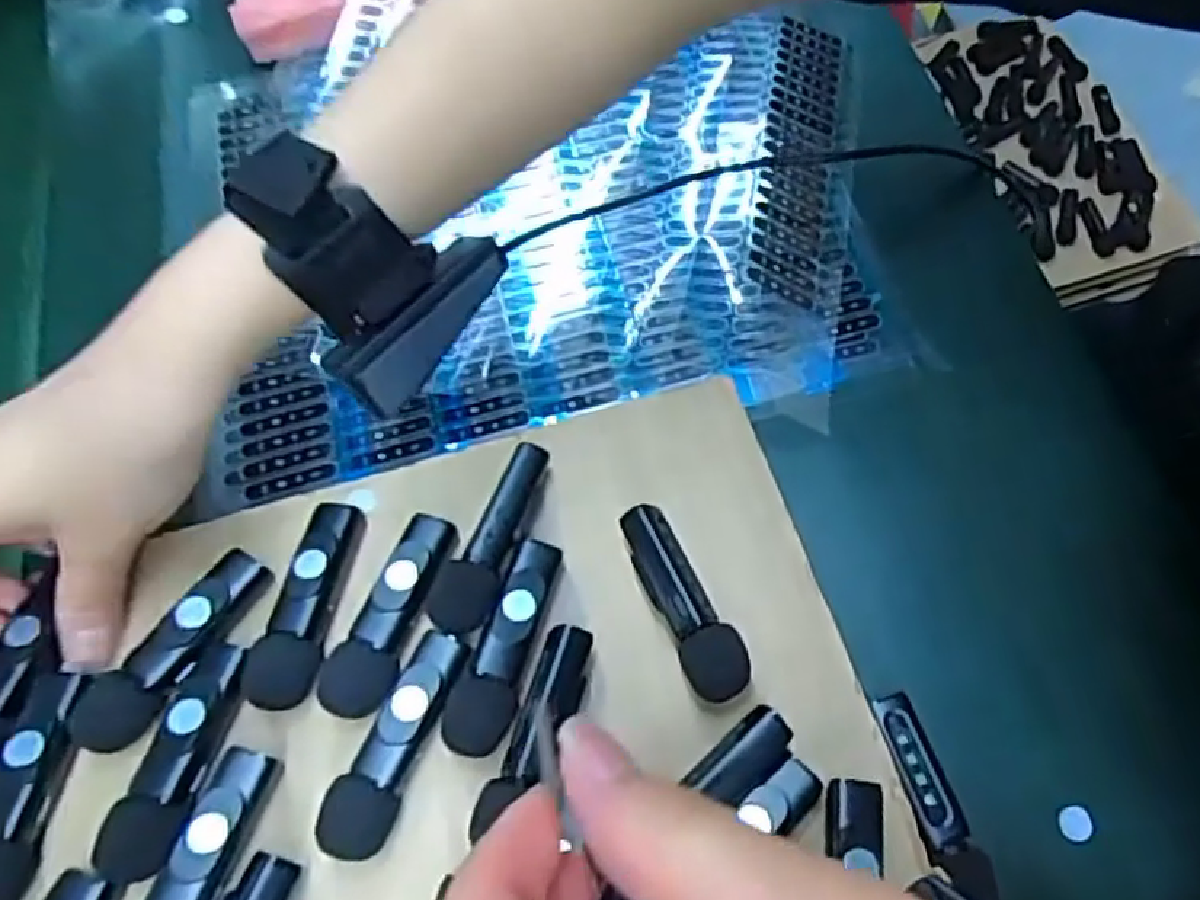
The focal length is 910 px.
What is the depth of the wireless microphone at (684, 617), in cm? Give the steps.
Edges: (639, 505), (732, 701)
True size across the view ≈ 6.9 cm
Size in pixels = √((732 - 639)² + (701 - 505)²) = 217 px
Distance from the camera = focal length · true size / size in pixels = 910 · 6.9 / 217 = 28.9 cm
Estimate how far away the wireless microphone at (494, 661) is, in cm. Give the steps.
Edges: (550, 544), (459, 755)
True size across the view ≈ 7.1 cm
Size in pixels = √((550 - 459)² + (755 - 544)²) = 230 px
Distance from the camera = focal length · true size / size in pixels = 910 · 7.1 / 230 = 28.1 cm
